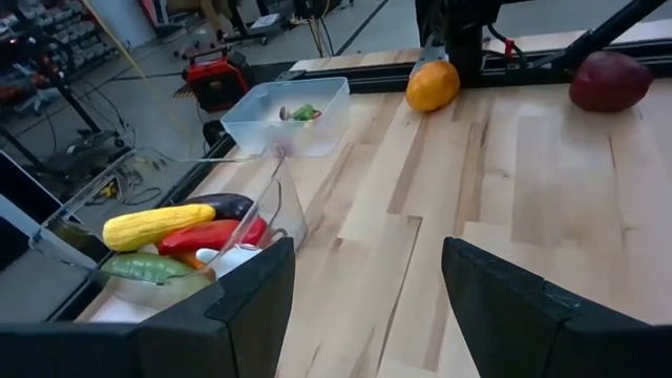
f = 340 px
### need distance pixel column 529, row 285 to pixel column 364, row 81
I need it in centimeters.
59.7 cm.

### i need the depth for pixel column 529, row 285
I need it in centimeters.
7.2 cm.

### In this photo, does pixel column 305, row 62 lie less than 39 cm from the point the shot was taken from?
No.

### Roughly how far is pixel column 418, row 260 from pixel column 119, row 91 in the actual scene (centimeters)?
498.3 cm.

